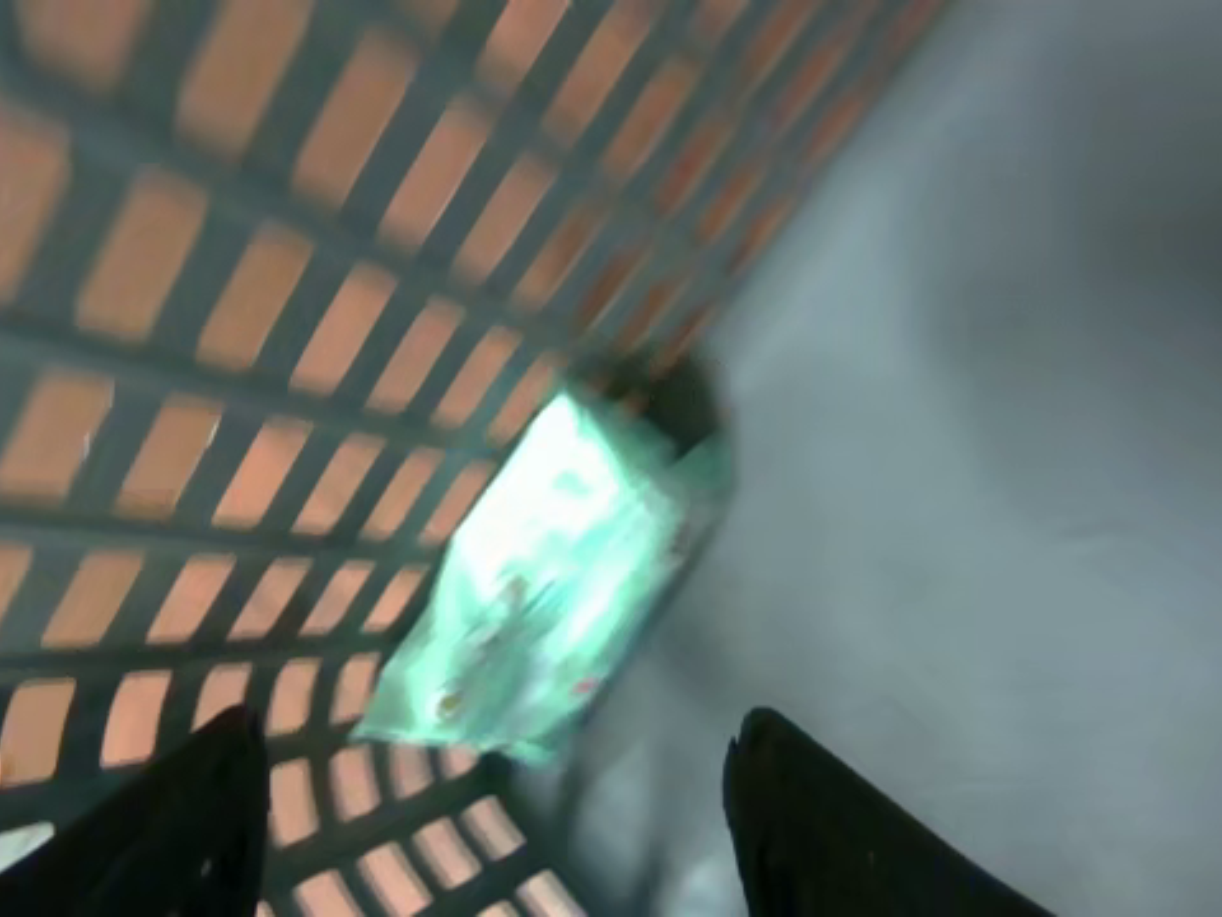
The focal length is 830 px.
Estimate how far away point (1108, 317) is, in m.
0.210
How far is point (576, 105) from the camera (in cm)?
16.6
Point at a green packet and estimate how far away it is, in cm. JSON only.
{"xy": [579, 531], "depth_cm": 22.9}
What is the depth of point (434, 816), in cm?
25.5
